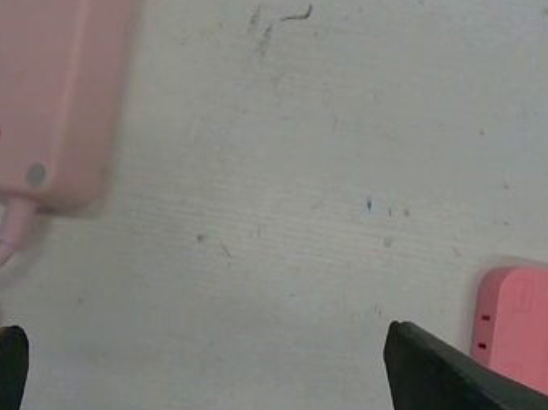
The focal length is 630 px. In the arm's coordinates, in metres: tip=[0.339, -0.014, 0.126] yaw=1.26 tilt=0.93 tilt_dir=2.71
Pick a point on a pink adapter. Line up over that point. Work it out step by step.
Pink adapter: at (66, 4)
Spot straight below the gripper: (172, 309)
Error right in the picture ≈ -0.044 m
Error up in the picture ≈ 0.113 m
Picture right, in the arm's axes = (cos(yaw), sin(yaw)) = (cos(1.26), sin(1.26)) = (0.306, 0.952)
Picture up, in the arm's axes = (-sin(yaw), cos(yaw)) = (-0.952, 0.306)
Move = error right × picture right + error up × picture up = -0.044 × (0.306, 0.952) + 0.113 × (-0.952, 0.306) = (-0.121, -0.007) m
Target = tip + move = (0.339, -0.014) + (-0.121, -0.007) = (0.218, -0.021) m
Distance to move = √((-0.121)² + (-0.007)²) = 0.121 m
Lined up already (within 0.02 m)? 0.121 ≥ 0.02, so no
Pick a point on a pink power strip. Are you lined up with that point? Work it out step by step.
Pink power strip: at (37, 148)
Spot straight below the gripper: (172, 309)
Error right in the picture ≈ -0.052 m
Error up in the picture ≈ 0.059 m
Picture right, in the arm's axes = (cos(yaw), sin(yaw)) = (cos(1.26), sin(1.26)) = (0.306, 0.952)
Picture up, in the arm's axes = (-sin(yaw), cos(yaw)) = (-0.952, 0.306)
Move = error right × picture right + error up × picture up = -0.052 × (0.306, 0.952) + 0.059 × (-0.952, 0.306) = (-0.072, -0.031) m
Target = tip + move = (0.339, -0.014) + (-0.072, -0.031) = (0.267, -0.045) m
Distance to move = √((-0.072)² + (-0.031)²) = 0.078 m
Lined up (within 0.02 m)? 0.078 ≥ 0.02, so no
